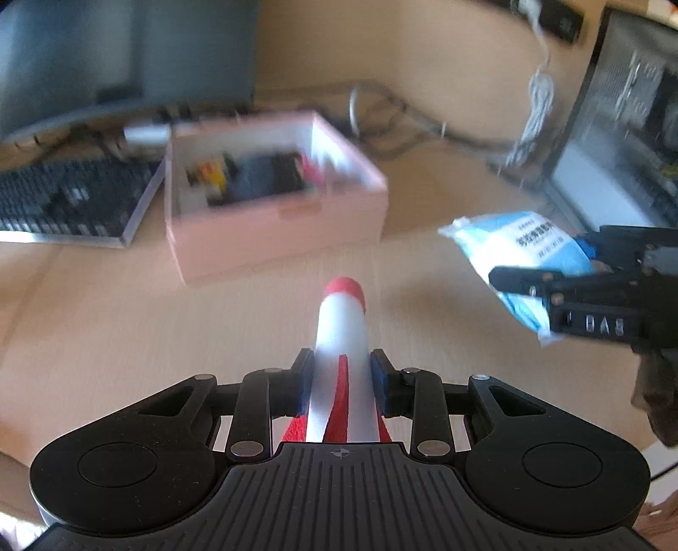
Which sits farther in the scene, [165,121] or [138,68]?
[165,121]

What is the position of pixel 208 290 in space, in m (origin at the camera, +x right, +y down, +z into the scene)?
(-0.113, 0.009, 0.257)

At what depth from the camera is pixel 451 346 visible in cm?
25.4

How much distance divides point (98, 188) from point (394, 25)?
18.84 inches

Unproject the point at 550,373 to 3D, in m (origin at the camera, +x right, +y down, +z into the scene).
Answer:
(0.200, 0.089, 0.245)

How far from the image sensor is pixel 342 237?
301 millimetres

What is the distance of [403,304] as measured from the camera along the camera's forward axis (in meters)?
0.28

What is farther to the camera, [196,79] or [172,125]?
[172,125]

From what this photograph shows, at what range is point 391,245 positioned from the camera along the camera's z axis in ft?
1.08

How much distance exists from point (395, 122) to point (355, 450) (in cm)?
54.3

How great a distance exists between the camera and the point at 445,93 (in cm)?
46.1

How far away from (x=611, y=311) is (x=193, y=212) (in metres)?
0.35

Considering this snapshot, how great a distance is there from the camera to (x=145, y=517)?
0.04 metres

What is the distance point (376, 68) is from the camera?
43.2cm

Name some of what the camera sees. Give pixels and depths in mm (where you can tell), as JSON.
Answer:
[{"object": "pink box", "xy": [276, 229], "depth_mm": 258}, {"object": "red nose", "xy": [344, 287]}, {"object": "dark monitor", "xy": [123, 55], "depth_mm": 264}, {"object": "black keyboard", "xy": [72, 204], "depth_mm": 263}, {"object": "white cord", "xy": [536, 110]}, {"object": "computer case", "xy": [623, 127]}]

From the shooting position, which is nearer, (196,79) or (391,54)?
(196,79)

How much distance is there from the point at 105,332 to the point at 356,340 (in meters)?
0.21

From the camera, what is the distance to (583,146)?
0.39 m
